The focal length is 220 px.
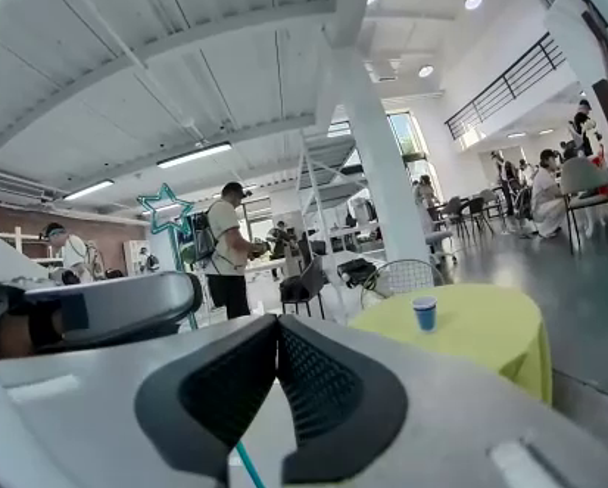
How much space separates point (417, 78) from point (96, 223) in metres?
10.448

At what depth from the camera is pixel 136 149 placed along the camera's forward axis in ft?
8.711

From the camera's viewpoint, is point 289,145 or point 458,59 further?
point 458,59

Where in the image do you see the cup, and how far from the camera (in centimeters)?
(423, 313), 57.1 centimeters

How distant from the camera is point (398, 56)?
5.269 meters

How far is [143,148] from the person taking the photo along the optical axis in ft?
8.819

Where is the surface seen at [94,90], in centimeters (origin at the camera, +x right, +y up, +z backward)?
(-184.2, 129.2, -117.3)

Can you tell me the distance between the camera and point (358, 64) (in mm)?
1524

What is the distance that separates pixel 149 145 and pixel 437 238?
13.918 feet

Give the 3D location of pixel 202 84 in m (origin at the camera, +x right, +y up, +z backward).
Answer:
(-1.079, 1.693, -1.866)

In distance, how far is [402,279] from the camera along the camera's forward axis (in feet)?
5.407

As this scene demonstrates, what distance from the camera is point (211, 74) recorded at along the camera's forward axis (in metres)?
1.762

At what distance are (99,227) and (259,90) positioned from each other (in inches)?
200.26

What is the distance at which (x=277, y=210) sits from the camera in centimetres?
479.5

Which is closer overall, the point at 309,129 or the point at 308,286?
the point at 308,286

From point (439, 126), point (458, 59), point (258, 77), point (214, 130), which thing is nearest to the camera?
point (258, 77)

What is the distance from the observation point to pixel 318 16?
120.6 centimetres

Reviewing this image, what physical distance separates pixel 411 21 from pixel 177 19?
6691mm
